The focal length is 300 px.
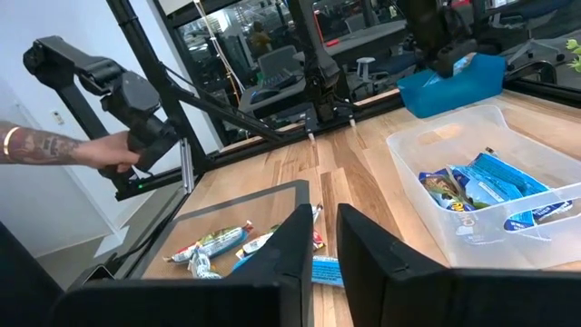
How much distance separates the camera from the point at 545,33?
10.495ft

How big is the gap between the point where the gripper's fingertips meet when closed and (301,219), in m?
0.022

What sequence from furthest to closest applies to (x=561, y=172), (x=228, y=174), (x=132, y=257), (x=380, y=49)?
(x=380, y=49) → (x=228, y=174) → (x=132, y=257) → (x=561, y=172)

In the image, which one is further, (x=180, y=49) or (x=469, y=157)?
(x=180, y=49)

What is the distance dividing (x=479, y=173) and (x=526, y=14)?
383.3 cm

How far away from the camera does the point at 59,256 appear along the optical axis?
2.859m

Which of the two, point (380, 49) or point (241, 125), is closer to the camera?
point (241, 125)

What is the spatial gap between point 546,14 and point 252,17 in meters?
3.187

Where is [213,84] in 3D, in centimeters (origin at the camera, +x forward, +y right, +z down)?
(371.1, -103.6, -101.5)

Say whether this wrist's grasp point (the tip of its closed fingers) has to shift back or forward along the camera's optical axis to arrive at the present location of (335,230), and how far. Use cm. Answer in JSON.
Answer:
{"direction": "forward", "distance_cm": 28.4}

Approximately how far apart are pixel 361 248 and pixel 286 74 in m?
1.273

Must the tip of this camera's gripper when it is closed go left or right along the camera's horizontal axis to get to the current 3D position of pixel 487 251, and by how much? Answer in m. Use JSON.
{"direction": "right", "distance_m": 0.158}

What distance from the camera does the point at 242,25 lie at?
3476 millimetres

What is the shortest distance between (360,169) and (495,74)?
34.2 cm

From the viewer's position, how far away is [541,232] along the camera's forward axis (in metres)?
0.247

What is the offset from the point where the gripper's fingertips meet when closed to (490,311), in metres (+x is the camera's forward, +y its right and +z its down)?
(-0.073, 0.013, 0.000)

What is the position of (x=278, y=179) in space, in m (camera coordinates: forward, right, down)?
(0.604, -0.036, 0.030)

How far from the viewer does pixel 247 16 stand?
3445 millimetres

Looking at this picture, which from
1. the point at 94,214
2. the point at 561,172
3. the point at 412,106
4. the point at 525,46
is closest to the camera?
the point at 561,172

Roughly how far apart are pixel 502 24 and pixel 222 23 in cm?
308.8

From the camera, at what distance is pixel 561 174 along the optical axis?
1.106 ft

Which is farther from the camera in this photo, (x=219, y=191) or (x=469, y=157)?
(x=219, y=191)

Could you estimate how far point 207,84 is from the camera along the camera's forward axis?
370.8 cm

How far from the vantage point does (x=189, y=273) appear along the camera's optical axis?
41.5 centimetres

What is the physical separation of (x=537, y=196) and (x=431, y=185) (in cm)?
12.9

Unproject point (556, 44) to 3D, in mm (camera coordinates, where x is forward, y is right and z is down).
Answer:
(3051, 2723, -1247)

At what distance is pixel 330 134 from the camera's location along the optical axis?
73.7cm
